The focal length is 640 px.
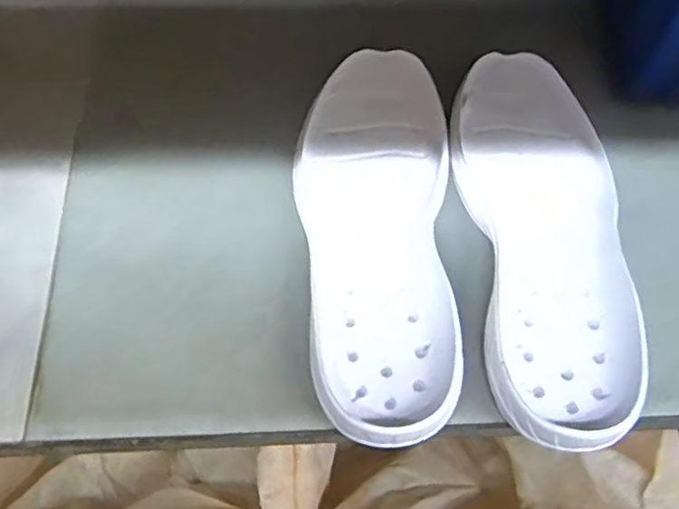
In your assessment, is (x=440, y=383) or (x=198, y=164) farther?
(x=198, y=164)

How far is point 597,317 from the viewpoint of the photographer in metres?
0.387

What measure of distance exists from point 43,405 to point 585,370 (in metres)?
0.318

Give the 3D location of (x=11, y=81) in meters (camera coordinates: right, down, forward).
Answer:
(-0.248, -0.130, 0.480)

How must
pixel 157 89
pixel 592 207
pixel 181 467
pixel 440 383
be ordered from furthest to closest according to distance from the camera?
pixel 181 467 > pixel 157 89 > pixel 592 207 > pixel 440 383

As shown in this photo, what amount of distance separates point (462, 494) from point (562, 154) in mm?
617

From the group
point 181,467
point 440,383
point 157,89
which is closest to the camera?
point 440,383

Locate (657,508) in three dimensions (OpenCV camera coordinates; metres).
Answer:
(0.381, 0.304, 0.761)

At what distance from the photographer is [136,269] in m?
0.415

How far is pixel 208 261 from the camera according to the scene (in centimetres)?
41.9

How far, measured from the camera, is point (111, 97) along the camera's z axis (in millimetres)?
478

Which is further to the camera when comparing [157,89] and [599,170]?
[157,89]

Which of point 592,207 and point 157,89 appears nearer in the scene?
point 592,207

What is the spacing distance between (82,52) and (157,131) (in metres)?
0.098

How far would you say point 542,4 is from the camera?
1.735 ft

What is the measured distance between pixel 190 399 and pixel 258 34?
0.288 meters

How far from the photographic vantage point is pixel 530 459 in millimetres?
836

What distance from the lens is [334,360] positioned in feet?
1.222

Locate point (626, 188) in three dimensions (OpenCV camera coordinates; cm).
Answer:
(20.0, -4.6, 44.3)

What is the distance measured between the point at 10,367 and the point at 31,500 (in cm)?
62.4

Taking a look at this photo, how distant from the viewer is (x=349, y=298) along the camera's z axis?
39.1 cm

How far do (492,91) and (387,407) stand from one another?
0.239 meters

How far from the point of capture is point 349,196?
1.404 ft
